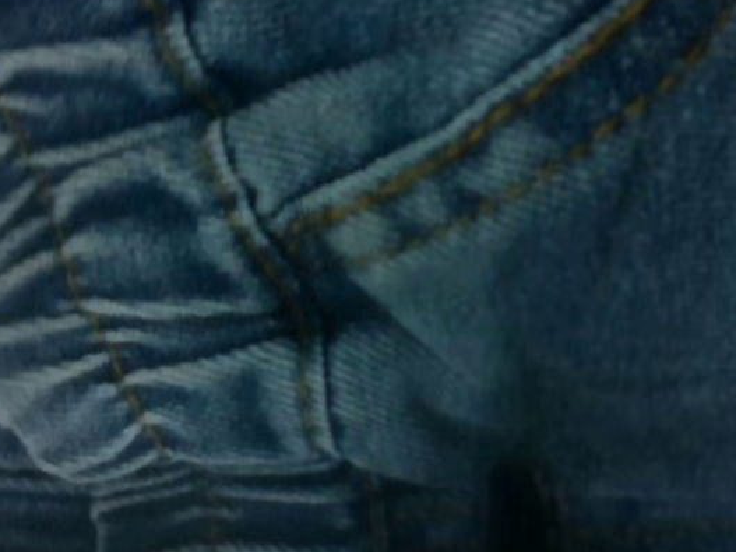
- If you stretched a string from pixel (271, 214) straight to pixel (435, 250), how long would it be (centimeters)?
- 2.5 cm
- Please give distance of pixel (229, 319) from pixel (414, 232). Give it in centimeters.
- 3.2 cm
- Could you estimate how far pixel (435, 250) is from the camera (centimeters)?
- 12.3 cm
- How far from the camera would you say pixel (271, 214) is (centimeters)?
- 12.8 cm
